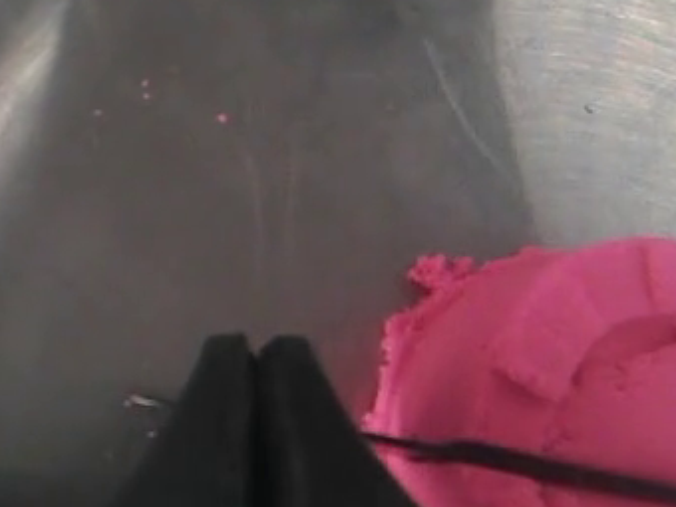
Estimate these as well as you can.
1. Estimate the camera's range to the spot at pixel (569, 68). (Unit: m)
The camera is 0.187m from the spot at pixel (569, 68).
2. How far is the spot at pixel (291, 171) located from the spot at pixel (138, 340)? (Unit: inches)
1.5in
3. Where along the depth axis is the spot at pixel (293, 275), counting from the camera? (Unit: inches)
Maybe 6.1in.
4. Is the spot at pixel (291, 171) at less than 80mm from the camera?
No
